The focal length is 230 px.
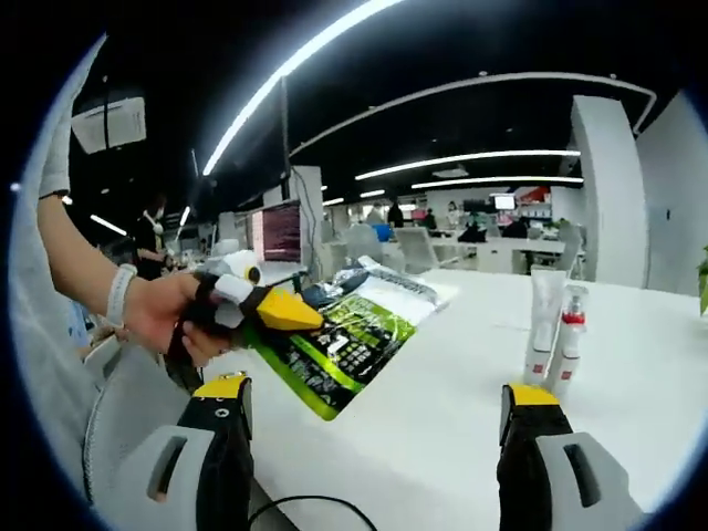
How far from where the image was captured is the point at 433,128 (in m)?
3.362

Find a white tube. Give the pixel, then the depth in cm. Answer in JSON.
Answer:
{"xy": [542, 323], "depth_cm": 26.3}

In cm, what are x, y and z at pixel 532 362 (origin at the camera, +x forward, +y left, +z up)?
(26.4, -24.0, -12.5)

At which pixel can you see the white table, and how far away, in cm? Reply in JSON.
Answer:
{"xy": [465, 420], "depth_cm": 25.6}

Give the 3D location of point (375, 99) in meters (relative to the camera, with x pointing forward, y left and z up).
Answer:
(2.385, -0.095, 2.290)

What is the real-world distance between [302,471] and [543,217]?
21.234 feet

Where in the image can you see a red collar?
[573,319]

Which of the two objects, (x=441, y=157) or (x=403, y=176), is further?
(x=403, y=176)

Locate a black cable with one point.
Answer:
(325, 498)

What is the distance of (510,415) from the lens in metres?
0.069

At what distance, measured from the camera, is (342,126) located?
3026mm

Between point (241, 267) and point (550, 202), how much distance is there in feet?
21.685

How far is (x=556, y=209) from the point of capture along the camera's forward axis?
430.4 cm

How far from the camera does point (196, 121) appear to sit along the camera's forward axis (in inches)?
71.42

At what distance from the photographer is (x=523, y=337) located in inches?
17.20

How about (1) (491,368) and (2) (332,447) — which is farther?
(1) (491,368)

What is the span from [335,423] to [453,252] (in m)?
2.541

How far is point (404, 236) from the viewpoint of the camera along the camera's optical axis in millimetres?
2164

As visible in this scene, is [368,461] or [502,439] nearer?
[502,439]

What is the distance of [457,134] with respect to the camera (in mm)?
3471

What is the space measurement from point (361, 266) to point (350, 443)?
0.223 meters
